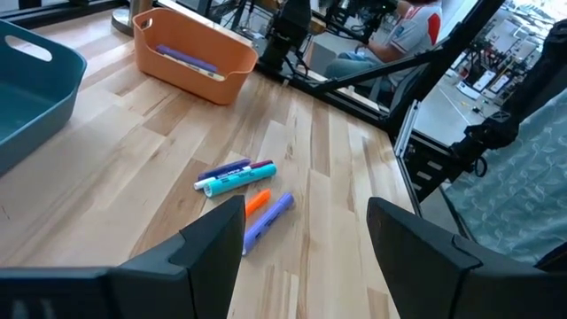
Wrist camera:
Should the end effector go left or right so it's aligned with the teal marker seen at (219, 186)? left
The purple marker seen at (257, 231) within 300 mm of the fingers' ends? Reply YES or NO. YES
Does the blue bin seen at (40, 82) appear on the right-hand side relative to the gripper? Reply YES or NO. NO
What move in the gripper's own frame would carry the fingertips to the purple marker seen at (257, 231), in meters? left: 0.043, down: 0.137 and forward: 0.193
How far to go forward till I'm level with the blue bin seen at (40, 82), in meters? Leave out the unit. 0.260
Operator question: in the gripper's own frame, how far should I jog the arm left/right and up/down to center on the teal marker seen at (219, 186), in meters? left: 0.094 and down: 0.098
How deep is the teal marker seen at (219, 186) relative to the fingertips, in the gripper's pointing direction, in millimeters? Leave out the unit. 235
